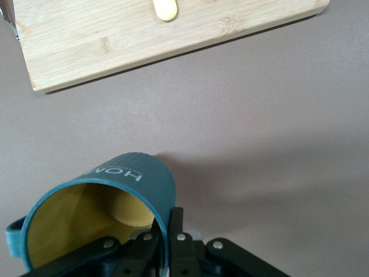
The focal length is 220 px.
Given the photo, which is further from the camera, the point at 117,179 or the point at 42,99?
the point at 42,99

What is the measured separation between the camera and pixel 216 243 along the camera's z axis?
0.110 metres

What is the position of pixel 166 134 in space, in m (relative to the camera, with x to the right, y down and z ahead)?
(-0.023, -0.005, 0.259)

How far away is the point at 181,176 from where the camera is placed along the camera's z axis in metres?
0.258

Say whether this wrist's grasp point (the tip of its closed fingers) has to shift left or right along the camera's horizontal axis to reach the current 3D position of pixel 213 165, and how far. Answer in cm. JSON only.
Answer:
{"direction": "right", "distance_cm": 4.2}

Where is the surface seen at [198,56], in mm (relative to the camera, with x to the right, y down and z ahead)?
(14, -93, 252)

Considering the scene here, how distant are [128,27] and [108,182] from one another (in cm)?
19.0

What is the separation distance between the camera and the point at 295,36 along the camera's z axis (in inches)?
9.42

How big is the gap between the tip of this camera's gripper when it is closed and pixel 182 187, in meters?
0.095

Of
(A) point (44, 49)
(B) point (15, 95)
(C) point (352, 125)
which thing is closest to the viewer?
(C) point (352, 125)

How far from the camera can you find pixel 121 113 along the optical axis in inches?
10.38

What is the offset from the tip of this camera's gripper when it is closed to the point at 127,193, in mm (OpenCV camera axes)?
(-45, -8, 49)

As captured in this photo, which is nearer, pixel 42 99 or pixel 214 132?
pixel 214 132

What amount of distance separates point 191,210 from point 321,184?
0.146m

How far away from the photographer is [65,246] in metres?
0.152

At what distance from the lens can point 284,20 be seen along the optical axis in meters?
0.230

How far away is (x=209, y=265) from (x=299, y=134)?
188 mm

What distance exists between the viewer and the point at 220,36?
9.22 inches

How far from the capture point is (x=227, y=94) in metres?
0.249

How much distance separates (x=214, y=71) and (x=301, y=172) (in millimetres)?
148

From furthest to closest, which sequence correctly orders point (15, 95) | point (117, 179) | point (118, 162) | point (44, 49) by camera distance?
point (15, 95), point (44, 49), point (118, 162), point (117, 179)

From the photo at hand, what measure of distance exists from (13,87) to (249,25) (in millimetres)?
292

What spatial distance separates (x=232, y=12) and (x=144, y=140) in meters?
0.168

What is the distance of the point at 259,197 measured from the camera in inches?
9.80

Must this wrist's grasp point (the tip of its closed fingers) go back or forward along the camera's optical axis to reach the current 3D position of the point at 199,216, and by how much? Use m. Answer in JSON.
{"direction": "forward", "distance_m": 0.093}

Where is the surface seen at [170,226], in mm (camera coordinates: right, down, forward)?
(-9, 51, 131)

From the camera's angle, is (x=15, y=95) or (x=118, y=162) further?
(x=15, y=95)
